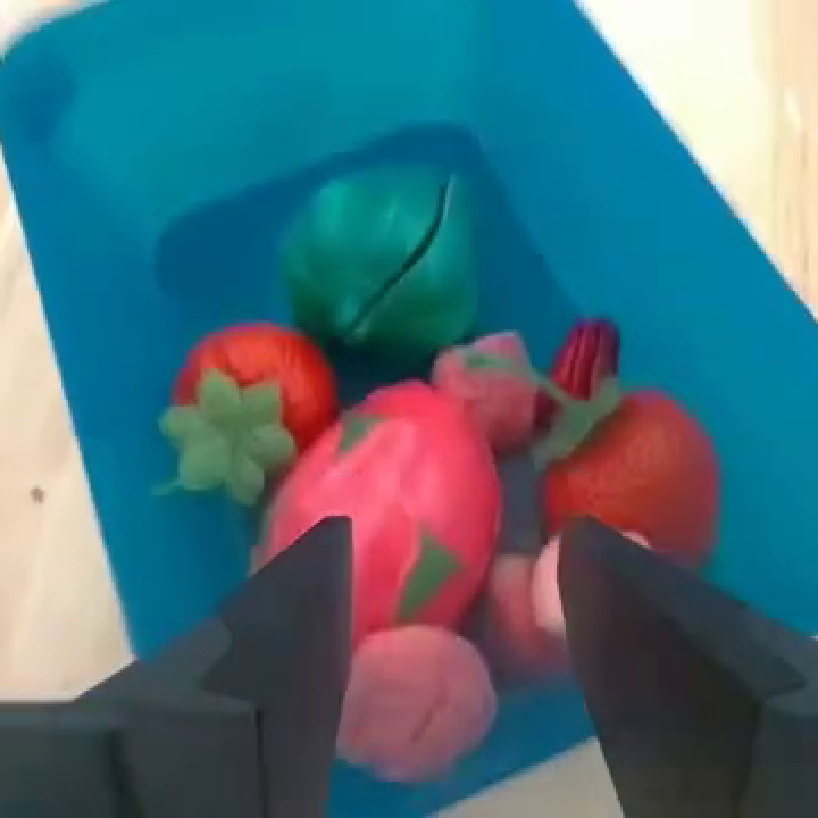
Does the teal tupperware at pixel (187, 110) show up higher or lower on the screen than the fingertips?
higher
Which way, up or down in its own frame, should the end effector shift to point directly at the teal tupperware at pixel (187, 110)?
up
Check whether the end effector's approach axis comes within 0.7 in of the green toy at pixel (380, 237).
no
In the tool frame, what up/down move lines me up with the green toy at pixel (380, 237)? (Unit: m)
up: 0.034 m
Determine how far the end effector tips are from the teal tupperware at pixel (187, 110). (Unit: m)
0.152 m
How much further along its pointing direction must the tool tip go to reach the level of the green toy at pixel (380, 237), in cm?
7.7 cm
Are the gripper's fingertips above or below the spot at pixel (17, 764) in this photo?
above
